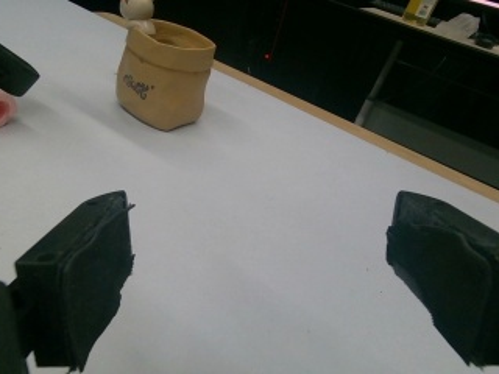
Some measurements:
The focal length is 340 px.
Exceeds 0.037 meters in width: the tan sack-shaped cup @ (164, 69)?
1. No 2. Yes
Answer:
2.
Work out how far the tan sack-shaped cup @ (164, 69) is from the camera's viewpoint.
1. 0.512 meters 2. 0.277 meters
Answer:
2.
